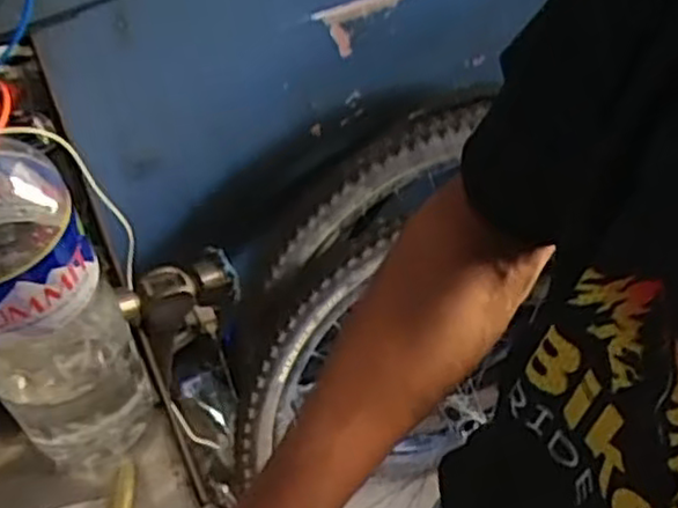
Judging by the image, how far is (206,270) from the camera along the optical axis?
0.642m

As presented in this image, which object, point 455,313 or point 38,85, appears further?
point 38,85

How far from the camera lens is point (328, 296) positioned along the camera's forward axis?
1.056 meters

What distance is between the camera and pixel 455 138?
3.408 feet

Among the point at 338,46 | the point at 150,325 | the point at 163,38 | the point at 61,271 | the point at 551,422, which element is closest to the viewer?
the point at 551,422

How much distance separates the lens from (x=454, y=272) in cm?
43.5

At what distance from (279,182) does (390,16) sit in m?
0.287

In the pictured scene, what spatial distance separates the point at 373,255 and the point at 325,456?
650mm

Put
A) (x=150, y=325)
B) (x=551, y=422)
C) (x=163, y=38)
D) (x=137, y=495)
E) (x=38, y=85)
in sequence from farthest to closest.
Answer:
(x=163, y=38) > (x=38, y=85) > (x=150, y=325) > (x=137, y=495) > (x=551, y=422)

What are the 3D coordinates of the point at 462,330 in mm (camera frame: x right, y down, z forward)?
(69, 42, 439)

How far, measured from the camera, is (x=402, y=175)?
1047 millimetres

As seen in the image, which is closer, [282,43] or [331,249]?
[282,43]

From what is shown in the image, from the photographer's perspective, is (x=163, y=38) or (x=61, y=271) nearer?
(x=61, y=271)

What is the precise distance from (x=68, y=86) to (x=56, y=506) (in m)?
0.500

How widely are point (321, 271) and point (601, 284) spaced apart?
0.811m

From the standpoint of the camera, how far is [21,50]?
2.645 ft

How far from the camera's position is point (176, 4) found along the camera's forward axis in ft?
2.865

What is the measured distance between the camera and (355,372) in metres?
0.421

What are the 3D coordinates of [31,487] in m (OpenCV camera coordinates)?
(-0.215, 0.164, 0.567)

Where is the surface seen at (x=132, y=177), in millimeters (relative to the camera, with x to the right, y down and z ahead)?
(-266, -99, 1042)

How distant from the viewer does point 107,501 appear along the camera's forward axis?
55.7 cm

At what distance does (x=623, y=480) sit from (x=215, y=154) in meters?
0.854

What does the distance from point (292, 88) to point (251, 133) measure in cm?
8.3
